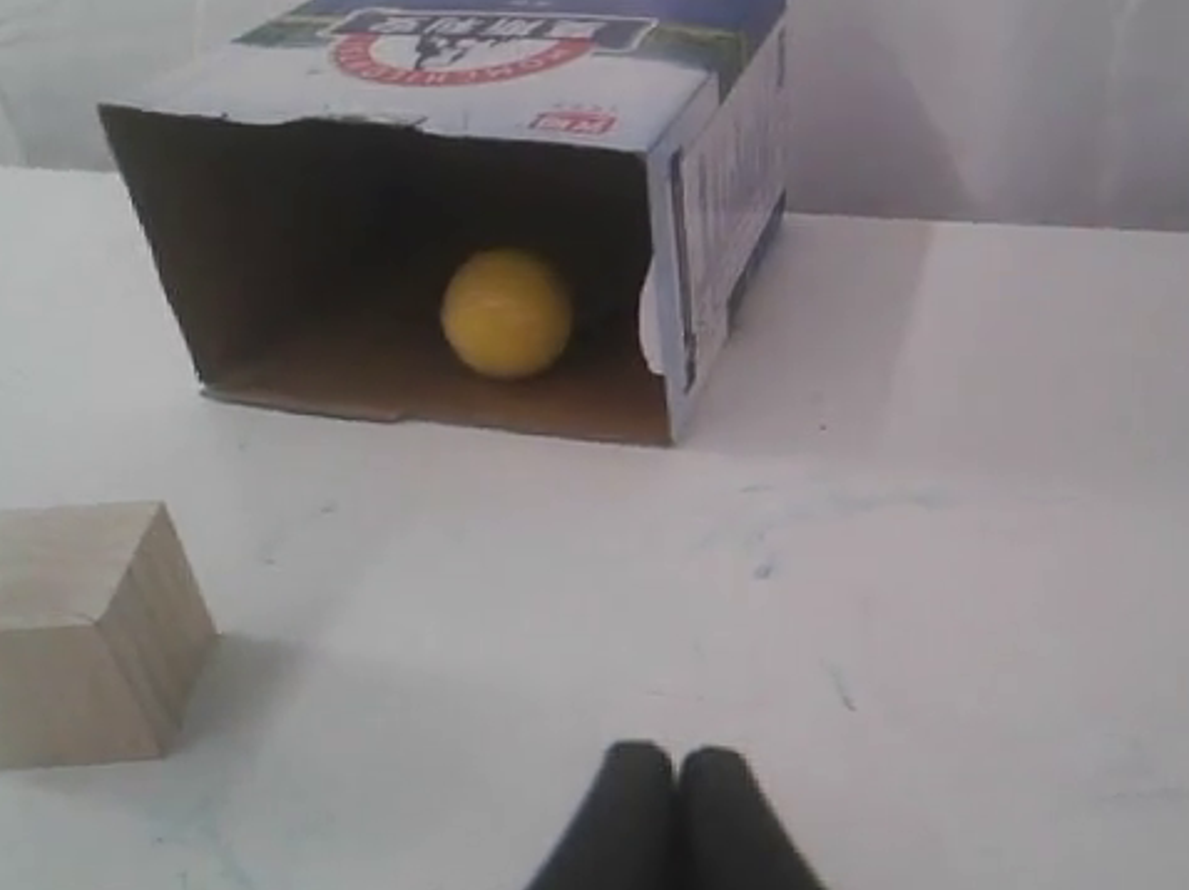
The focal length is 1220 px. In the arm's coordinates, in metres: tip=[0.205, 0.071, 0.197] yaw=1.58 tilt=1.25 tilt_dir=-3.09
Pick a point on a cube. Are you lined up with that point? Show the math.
Cube: pixel (63, 635)
Spot straight below the gripper: below the image
Offset right in the image ≈ -0.198 m
Offset up in the image ≈ 0.193 m
Image right, in the arm's axes = (cos(yaw), sin(yaw)) = (cos(1.58), sin(1.58)) = (-0.009, 1.000)
Image up, in the arm's axes = (-sin(yaw), cos(yaw)) = (-1.000, -0.009)
Move = offset right * image right + offset up * image up = -0.198 * (-0.009, 1.000) + 0.193 * (-1.000, -0.009) = (-0.191, -0.200) m
Target = tip + move = (0.205, 0.071) + (-0.191, -0.200) = (0.014, -0.129) m
Distance to move = sqrt((-0.191)^2 + (-0.200)^2) = 0.277 m
Lined up (within 0.02 m)? 0.277 >= 0.02, so no
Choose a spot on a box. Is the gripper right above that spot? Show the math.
Box: pixel (416, 120)
Spot straight below the gripper: below the image
Offset right in the image ≈ -0.106 m
Offset up in the image ≈ 0.394 m
Image right, in the arm's axes = (cos(yaw), sin(yaw)) = (cos(1.58), sin(1.58)) = (-0.009, 1.000)
Image up, in the arm's axes = (-sin(yaw), cos(yaw)) = (-1.000, -0.009)
Move = offset right * image right + offset up * image up = -0.106 * (-0.009, 1.000) + 0.394 * (-1.000, -0.009) = (-0.393, -0.110) m
Target = tip + move = (0.205, 0.071) + (-0.393, -0.110) = (-0.188, -0.039) m
Distance to move = sqrt((-0.393)^2 + (-0.110)^2) = 0.408 m
Lined up (within 0.02 m)? 0.408 >= 0.02, so no
